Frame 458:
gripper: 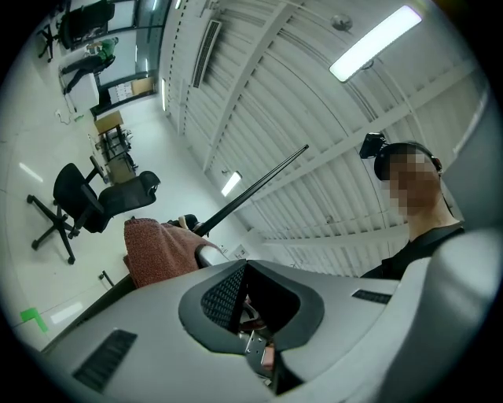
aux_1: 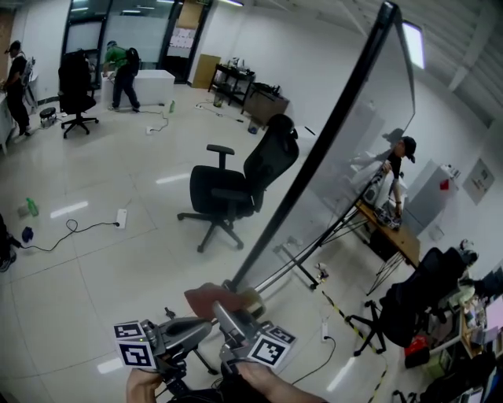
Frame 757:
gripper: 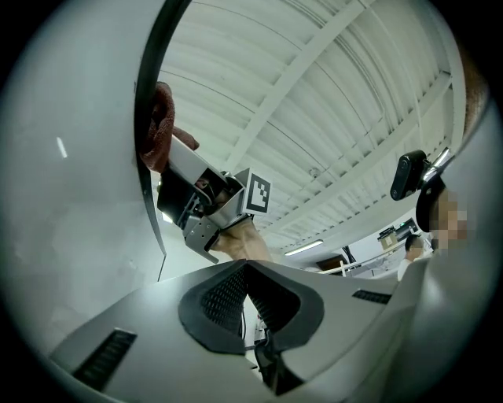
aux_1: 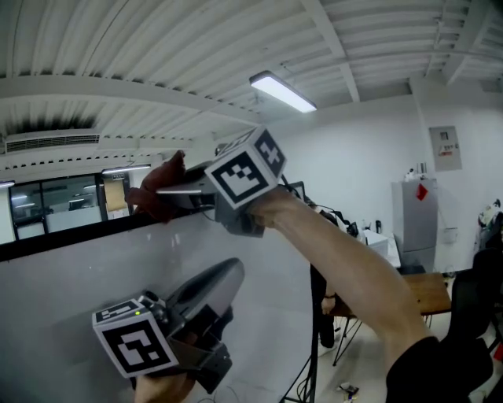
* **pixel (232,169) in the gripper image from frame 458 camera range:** 291 centimetres
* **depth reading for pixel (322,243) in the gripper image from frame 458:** 204 centimetres
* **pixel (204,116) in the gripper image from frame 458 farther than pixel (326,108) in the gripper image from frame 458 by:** 142 centimetres
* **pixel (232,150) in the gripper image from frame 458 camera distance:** 253 centimetres
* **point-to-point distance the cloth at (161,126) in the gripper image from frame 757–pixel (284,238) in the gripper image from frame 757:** 342 centimetres
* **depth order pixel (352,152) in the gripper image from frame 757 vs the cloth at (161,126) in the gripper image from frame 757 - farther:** pixel (352,152) in the gripper image from frame 757
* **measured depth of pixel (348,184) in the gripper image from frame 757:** 137 centimetres
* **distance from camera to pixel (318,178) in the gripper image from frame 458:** 160 centimetres
